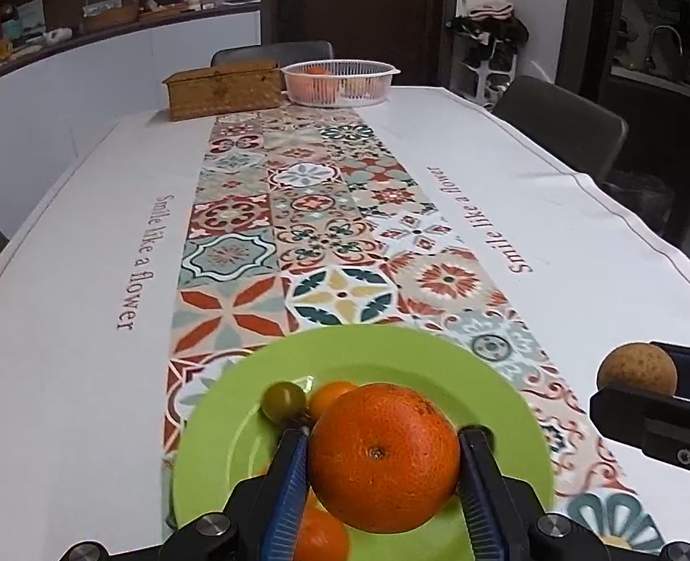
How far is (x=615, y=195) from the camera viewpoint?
73.85 inches

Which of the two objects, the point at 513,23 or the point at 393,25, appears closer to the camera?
the point at 513,23

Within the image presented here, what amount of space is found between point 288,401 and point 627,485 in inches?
8.96

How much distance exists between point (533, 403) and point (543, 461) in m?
0.066

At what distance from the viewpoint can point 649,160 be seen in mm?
1978

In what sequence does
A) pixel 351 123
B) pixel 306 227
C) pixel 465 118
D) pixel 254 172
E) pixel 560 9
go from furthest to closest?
1. pixel 560 9
2. pixel 465 118
3. pixel 351 123
4. pixel 254 172
5. pixel 306 227

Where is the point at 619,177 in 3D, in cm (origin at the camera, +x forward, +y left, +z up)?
(197.2, -141.0, 57.6)

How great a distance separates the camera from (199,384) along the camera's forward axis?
0.308 metres

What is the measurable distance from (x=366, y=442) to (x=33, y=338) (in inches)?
15.66

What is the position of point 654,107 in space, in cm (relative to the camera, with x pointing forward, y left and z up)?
(178.7, -156.6, 95.9)

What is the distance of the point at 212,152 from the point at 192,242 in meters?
0.302

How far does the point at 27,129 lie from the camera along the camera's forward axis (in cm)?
125.2

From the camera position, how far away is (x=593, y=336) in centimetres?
34.1

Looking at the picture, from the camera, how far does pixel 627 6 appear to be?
1913 millimetres

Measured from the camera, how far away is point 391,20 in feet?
6.985

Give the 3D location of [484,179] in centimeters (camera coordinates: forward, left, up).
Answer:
(60.8, -19.6, 14.8)

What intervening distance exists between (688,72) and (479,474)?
3.391 m

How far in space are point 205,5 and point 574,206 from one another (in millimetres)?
1903

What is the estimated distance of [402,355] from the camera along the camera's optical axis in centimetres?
30.4

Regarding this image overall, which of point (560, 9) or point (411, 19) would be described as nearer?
point (560, 9)

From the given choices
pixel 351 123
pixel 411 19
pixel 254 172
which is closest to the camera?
pixel 254 172

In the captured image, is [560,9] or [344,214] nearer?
[344,214]

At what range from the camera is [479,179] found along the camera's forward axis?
60.8cm
